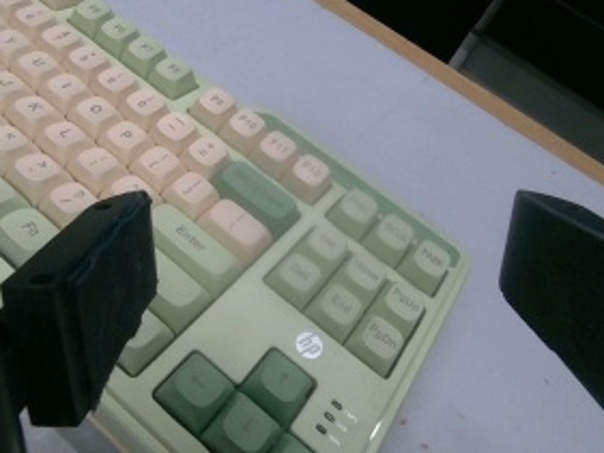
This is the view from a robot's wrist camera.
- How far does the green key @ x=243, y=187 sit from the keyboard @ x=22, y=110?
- 3.7 inches.
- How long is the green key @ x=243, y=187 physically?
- 1.5 inches.
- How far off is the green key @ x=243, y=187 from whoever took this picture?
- 7.7 inches.
